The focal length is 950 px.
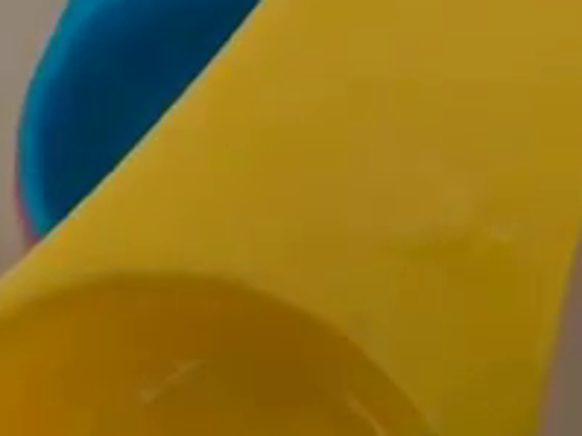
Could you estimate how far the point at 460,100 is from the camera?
0.111 m

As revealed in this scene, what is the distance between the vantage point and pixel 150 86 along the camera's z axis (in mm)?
164

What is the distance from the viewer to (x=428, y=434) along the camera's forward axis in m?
0.102

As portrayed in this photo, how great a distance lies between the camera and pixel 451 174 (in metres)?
0.108

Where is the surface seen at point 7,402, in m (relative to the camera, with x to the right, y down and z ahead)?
(-0.033, 0.022, 0.115)

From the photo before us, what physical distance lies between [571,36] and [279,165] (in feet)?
0.124

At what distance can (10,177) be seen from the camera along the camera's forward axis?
23.9cm

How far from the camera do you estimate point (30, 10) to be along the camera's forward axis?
25.0cm

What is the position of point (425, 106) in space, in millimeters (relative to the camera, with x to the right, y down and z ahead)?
(16, -13, 111)

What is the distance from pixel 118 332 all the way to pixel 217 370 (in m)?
0.014

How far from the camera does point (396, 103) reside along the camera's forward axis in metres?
0.111

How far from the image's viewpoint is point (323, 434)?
120 mm

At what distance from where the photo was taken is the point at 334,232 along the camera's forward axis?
10.7 centimetres

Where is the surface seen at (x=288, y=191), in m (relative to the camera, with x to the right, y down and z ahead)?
(0.000, -0.003, 0.109)
